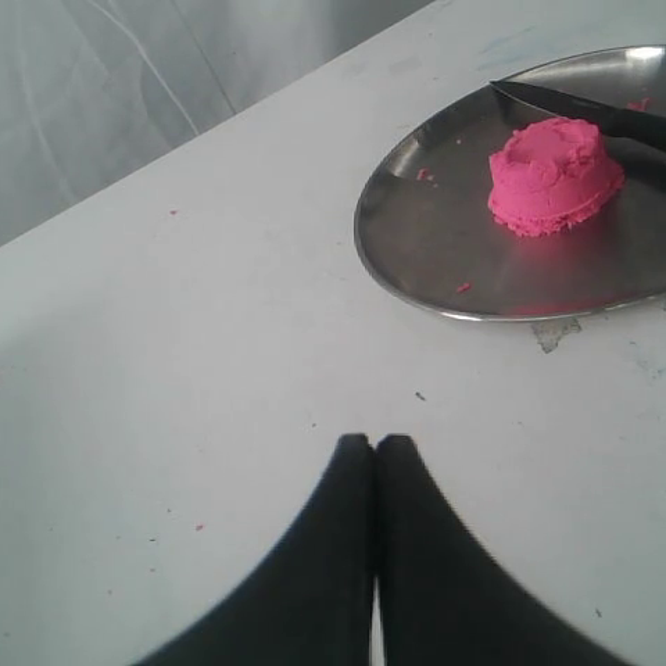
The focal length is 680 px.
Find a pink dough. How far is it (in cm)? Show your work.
Location: (555, 174)
Edges: (489, 206), (604, 148)
Span in the image = sqrt((604 - 489)^2 + (206 - 148)^2) = 129 px
Real span: about 6.9 cm
Distance = focal length * real span / span in the image = 680 * 6.9 / 129 = 36.4 cm
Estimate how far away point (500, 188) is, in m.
0.39
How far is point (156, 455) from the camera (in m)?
0.38
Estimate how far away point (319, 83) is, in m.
0.71
